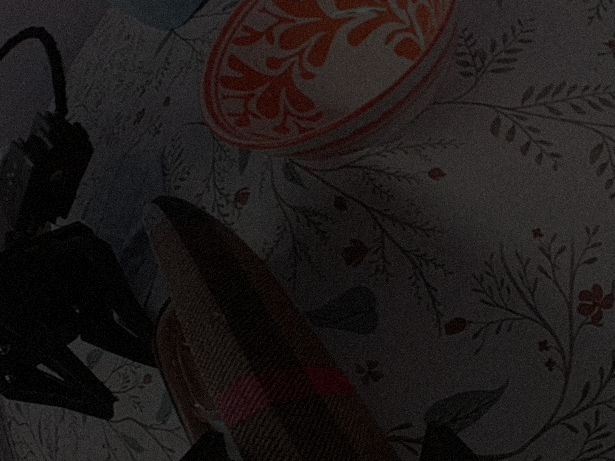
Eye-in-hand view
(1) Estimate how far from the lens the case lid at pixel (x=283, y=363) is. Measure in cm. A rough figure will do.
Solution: The depth is 9 cm.
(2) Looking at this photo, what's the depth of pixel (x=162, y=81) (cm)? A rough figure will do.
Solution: Its depth is about 32 cm.
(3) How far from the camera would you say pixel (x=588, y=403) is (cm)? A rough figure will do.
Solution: Roughly 10 cm.
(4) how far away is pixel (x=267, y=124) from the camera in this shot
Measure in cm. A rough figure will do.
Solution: That's 17 cm.
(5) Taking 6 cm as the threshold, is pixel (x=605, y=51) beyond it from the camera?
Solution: yes
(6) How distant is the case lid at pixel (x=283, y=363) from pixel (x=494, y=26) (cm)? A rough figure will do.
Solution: Somewhere around 17 cm.
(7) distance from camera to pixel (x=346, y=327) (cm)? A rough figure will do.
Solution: 16 cm.
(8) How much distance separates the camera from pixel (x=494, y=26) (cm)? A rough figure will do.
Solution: Close to 16 cm.
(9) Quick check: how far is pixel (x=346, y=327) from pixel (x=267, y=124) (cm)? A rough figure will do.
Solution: Estimated: 9 cm.
